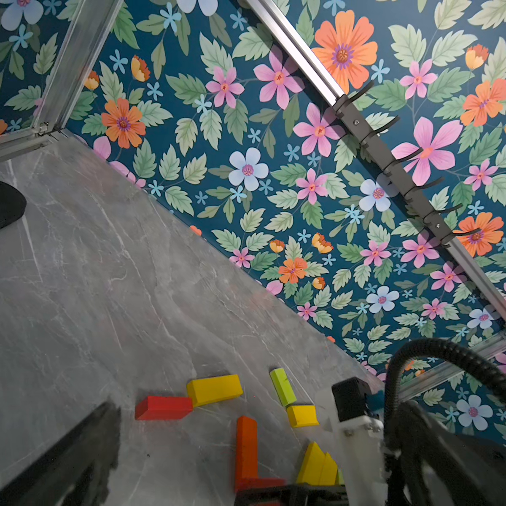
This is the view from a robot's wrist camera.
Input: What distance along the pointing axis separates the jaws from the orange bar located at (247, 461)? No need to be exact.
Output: 16 centimeters
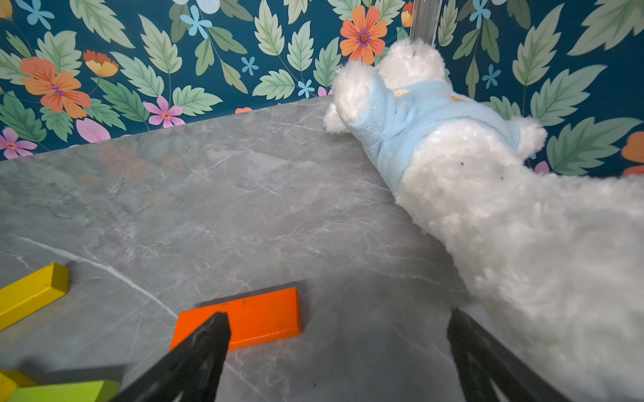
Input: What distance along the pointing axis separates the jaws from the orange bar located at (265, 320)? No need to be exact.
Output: 5 centimeters
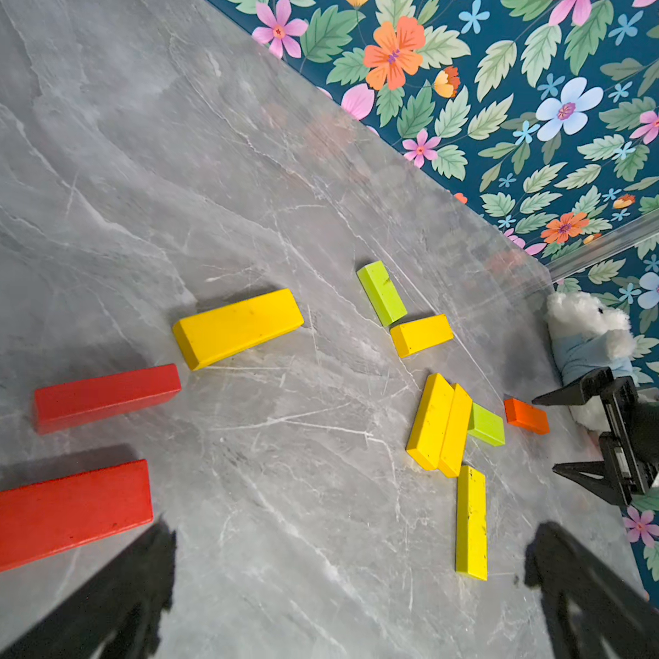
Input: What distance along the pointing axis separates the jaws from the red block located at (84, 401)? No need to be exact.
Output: 8 centimeters
